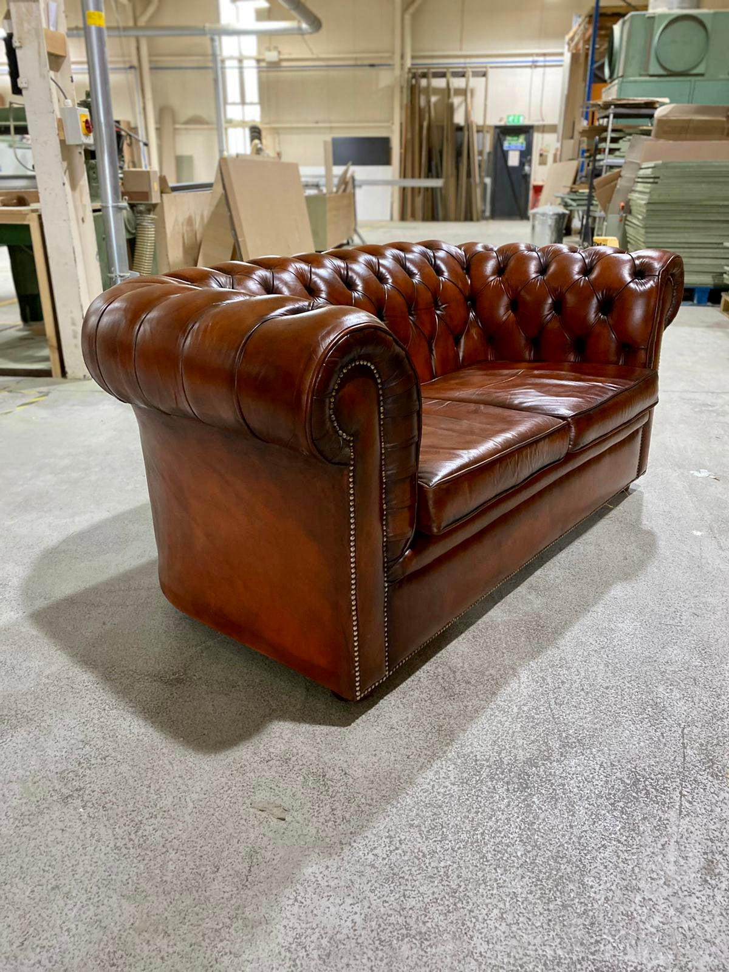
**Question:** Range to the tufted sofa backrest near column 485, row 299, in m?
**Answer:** 3.47 meters.

